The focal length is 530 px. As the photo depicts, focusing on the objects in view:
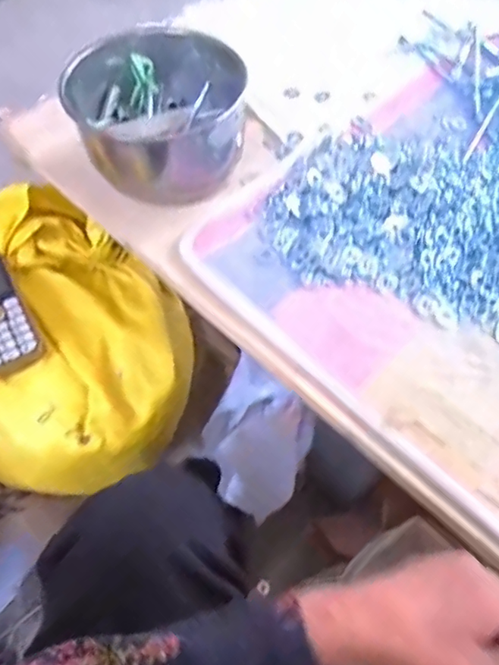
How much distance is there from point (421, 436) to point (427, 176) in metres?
0.27

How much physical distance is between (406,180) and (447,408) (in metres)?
0.23

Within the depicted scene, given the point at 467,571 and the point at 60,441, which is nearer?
the point at 467,571

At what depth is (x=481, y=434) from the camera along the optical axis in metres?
0.39

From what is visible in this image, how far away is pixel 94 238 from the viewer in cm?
58.5

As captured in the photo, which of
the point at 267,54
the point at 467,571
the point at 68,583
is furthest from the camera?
the point at 267,54

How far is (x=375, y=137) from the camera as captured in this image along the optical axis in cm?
57.1

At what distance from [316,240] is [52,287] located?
0.877 feet

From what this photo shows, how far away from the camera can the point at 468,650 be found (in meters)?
0.26

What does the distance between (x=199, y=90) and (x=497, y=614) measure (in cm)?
53.0

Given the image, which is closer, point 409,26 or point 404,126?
point 404,126

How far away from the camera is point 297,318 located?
1.483 feet

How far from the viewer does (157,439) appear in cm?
55.9

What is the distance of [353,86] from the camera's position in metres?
0.64

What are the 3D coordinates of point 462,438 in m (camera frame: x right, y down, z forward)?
(0.163, 0.081, 0.389)

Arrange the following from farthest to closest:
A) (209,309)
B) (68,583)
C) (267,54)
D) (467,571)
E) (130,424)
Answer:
(267,54) > (130,424) > (209,309) > (68,583) > (467,571)

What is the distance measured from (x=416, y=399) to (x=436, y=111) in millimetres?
370

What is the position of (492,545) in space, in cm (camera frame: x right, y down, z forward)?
(16.8, 14.7, 34.6)

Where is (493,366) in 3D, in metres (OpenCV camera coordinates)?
(0.203, 0.028, 0.424)

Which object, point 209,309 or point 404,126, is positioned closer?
point 209,309

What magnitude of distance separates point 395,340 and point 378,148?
8.98 inches

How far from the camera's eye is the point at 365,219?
49.0cm

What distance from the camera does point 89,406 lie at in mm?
517
